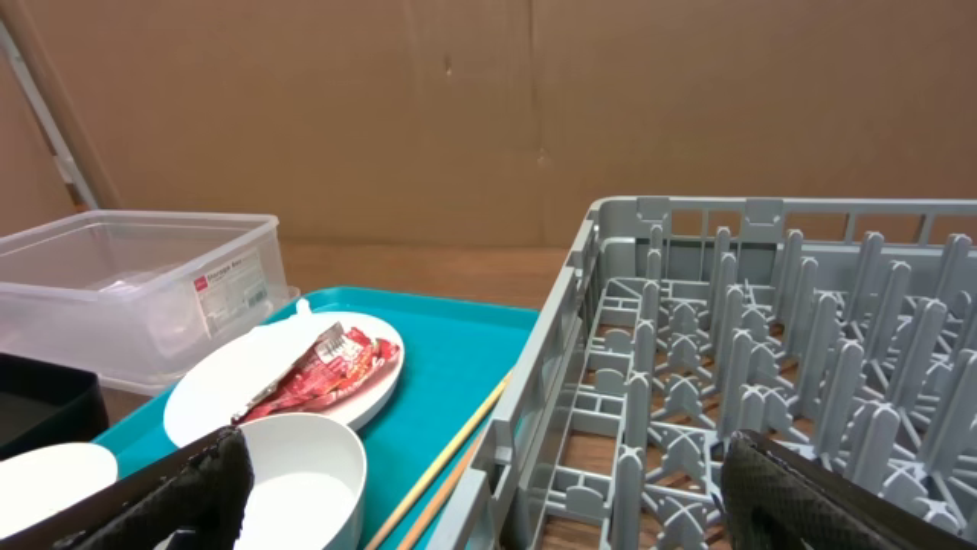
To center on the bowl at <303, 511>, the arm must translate left.
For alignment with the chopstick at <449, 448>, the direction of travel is left.
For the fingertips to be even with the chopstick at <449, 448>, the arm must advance 182 mm.
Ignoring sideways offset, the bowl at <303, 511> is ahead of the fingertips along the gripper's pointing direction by 138 mm.
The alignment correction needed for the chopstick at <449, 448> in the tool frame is 25 mm to the left and 174 mm down.
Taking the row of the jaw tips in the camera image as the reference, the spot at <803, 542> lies below it.
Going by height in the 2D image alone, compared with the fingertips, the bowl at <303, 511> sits lower.
